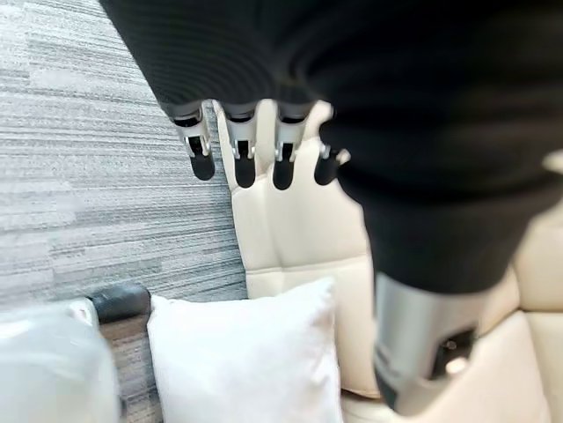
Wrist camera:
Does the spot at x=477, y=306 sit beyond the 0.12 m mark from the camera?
No
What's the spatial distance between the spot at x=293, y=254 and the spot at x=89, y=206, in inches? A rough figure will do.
About 17 in
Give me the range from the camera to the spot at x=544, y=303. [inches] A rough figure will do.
About 26 in
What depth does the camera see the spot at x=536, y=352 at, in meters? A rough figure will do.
About 0.66 m
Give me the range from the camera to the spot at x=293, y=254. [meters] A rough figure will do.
About 0.49 m
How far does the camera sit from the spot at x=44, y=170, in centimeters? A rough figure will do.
About 52 cm
